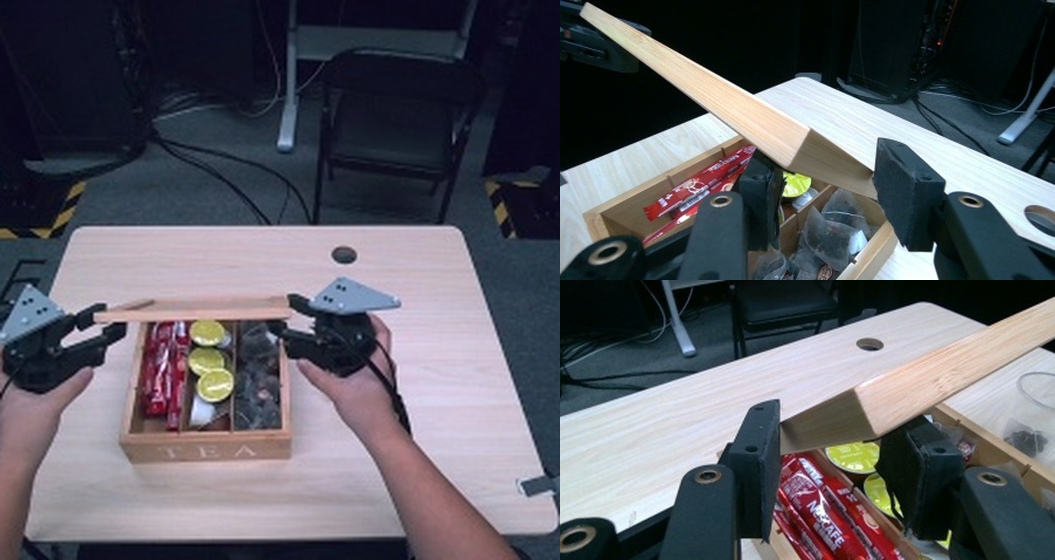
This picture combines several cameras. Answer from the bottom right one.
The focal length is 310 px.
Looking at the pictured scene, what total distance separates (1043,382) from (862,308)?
5.602 ft

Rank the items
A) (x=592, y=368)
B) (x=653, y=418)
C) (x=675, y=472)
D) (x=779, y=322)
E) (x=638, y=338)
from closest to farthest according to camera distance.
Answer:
(x=675, y=472) < (x=653, y=418) < (x=779, y=322) < (x=592, y=368) < (x=638, y=338)

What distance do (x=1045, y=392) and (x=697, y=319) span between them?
2146mm

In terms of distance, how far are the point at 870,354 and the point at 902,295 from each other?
1.42m

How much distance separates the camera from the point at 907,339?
0.59 metres

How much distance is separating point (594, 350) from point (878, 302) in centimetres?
169.8

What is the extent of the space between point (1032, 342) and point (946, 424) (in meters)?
0.24

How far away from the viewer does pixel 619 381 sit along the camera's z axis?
1567mm

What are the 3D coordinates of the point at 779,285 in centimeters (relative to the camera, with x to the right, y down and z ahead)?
(-12.6, -60.9, 138.7)

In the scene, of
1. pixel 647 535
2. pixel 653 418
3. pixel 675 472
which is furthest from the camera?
pixel 653 418

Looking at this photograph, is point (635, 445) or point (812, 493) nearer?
point (812, 493)

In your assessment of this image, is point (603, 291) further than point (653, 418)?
Yes

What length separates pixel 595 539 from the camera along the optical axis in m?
0.05

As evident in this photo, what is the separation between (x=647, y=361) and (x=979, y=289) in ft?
5.50

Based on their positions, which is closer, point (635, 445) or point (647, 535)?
point (647, 535)

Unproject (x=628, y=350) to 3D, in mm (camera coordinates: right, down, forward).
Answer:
(-1043, -403, 1796)

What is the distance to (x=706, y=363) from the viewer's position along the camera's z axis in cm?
169.5

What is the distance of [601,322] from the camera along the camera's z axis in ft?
5.53

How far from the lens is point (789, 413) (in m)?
0.43

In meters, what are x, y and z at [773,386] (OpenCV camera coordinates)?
(-0.052, -0.051, 0.479)

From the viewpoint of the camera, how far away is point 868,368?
20.33 inches

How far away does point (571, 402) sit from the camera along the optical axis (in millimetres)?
1436

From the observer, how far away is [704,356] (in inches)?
68.70
